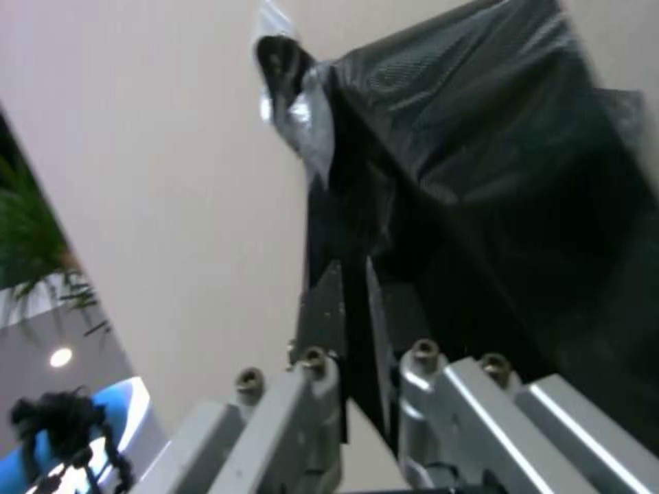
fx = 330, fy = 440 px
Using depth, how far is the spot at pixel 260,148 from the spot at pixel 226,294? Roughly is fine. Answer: 15 centimeters
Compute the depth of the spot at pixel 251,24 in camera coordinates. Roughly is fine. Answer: 30 centimeters
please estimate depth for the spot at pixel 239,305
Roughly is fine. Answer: 40 centimeters
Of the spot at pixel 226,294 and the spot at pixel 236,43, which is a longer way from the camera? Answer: The spot at pixel 226,294
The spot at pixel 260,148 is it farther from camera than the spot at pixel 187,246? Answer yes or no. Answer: No
